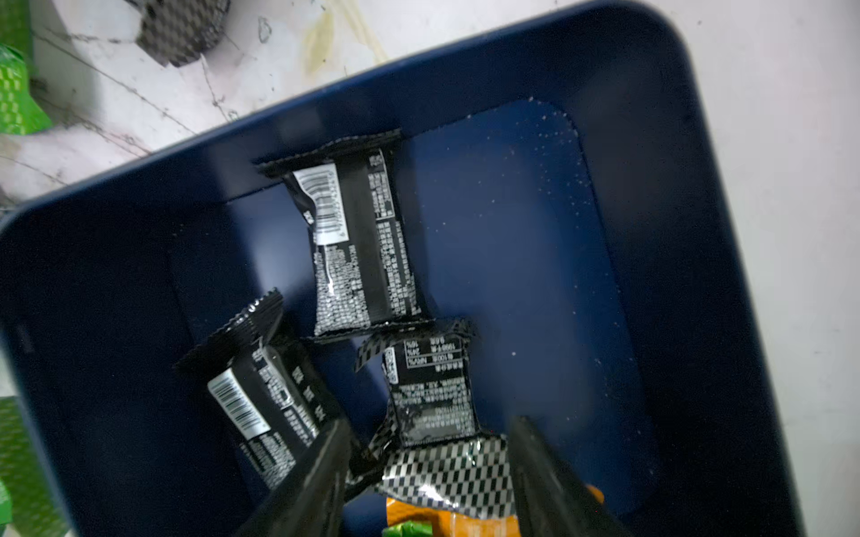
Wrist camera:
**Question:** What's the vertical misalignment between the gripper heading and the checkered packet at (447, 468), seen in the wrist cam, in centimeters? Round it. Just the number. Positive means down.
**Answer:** 3

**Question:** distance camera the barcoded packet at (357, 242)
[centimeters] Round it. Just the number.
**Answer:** 11

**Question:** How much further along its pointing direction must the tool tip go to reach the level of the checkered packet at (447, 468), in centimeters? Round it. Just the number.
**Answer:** 1

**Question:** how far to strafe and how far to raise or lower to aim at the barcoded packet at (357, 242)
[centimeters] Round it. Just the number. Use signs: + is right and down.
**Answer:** [-3, -4]

